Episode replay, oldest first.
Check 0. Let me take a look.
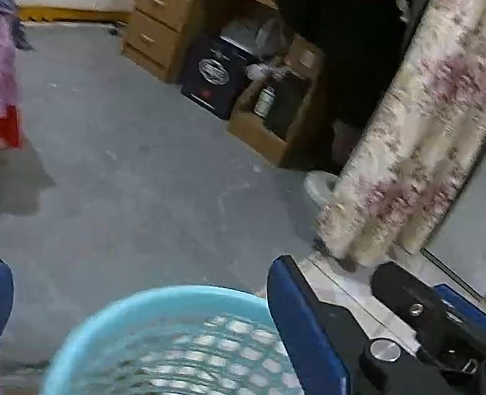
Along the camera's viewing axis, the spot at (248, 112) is 182.8cm out.
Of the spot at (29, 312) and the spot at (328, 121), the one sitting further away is the spot at (328, 121).
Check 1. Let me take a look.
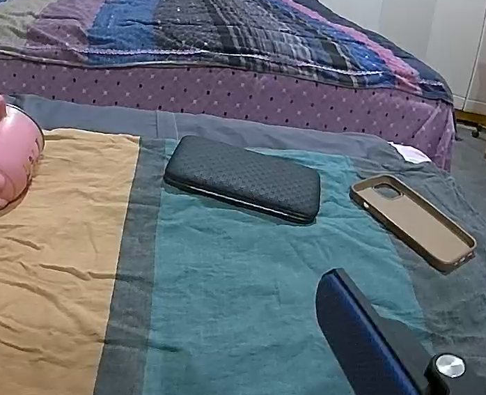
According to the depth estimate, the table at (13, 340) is 22.8cm from the camera.
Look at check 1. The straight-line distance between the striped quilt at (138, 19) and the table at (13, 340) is 92.6cm.
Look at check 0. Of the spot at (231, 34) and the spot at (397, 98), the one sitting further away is the spot at (231, 34).
